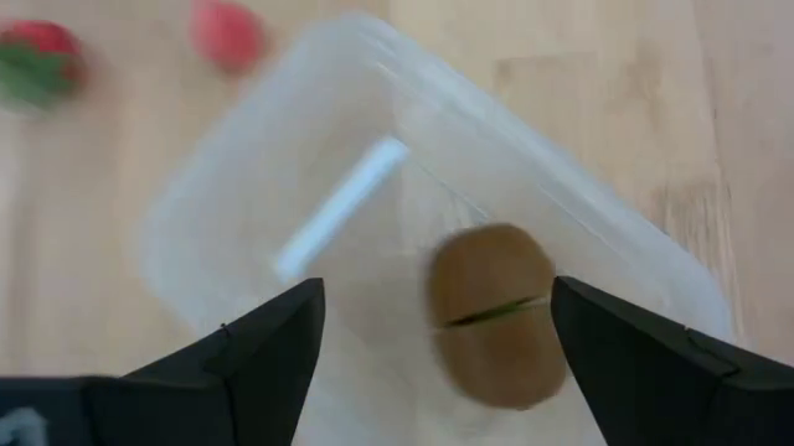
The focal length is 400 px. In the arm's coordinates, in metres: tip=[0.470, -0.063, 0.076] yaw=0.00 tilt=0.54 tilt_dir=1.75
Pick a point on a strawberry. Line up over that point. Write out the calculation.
Strawberry: at (40, 47)
Spot straight below the gripper: (438, 293)
Gap right in the picture ≈ -0.185 m
Gap up in the picture ≈ 0.113 m
Picture right, in the arm's axes = (cos(yaw), sin(yaw)) = (cos(0.00), sin(0.00)) = (1.000, 0.000)
Picture up, in the arm's axes = (-sin(yaw), cos(yaw)) = (0.000, 1.000)
Move = gap right × picture right + gap up × picture up = -0.185 × (1.000, 0.000) + 0.113 × (0.000, 1.000) = (-0.185, 0.113) m
Target = tip + move = (0.470, -0.063) + (-0.185, 0.113) = (0.285, 0.050) m
Length of the move = √((-0.185)² + 0.113²) = 0.217 m
Lined up already (within 0.02 m)? 0.217 ≥ 0.02, so no
